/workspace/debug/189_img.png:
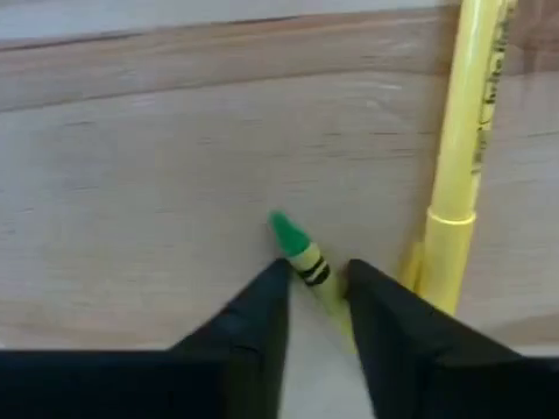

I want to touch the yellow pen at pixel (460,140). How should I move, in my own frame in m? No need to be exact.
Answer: right by 0.03 meters, then up by 0.04 meters, then back by 0.02 meters
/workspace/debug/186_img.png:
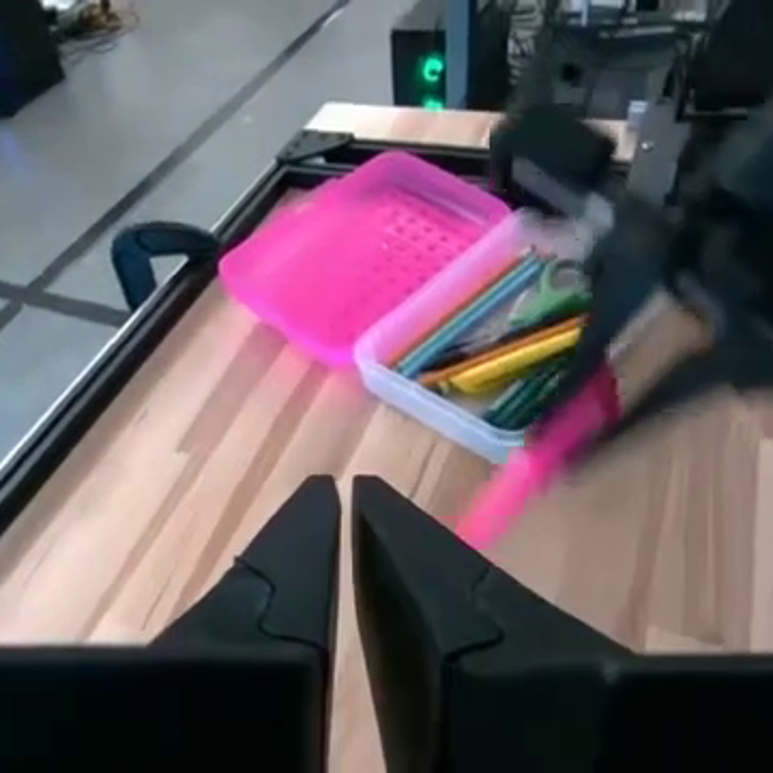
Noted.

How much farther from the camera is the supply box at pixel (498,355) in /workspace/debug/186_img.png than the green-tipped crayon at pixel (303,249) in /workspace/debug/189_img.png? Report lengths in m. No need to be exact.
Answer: 0.36 meters
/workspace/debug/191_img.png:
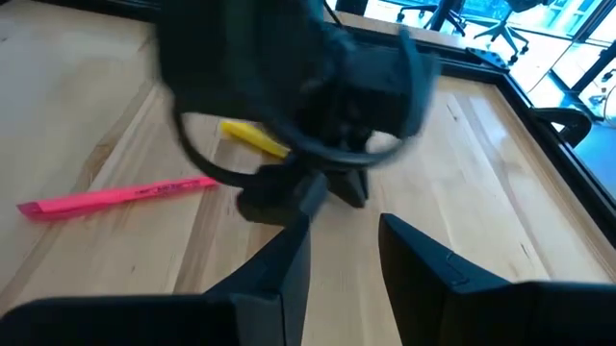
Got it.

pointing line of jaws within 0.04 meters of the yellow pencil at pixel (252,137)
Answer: no
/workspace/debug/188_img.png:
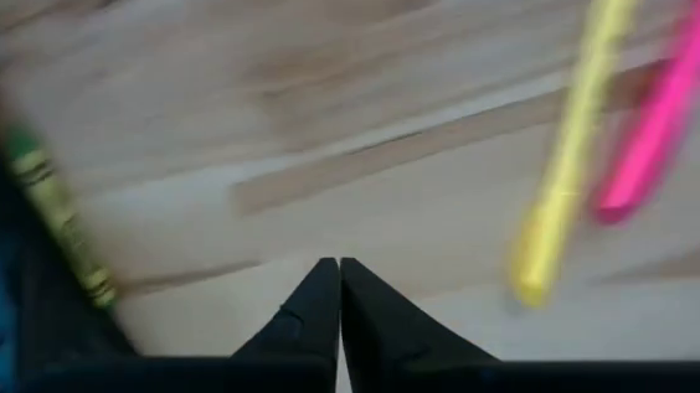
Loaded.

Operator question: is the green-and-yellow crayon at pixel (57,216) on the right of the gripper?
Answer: no
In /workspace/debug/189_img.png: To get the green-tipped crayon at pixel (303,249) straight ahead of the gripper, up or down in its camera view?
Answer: up
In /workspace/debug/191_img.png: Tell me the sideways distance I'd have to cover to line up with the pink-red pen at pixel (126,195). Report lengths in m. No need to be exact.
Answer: left by 0.16 meters
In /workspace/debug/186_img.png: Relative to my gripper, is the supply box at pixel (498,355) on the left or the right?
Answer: right
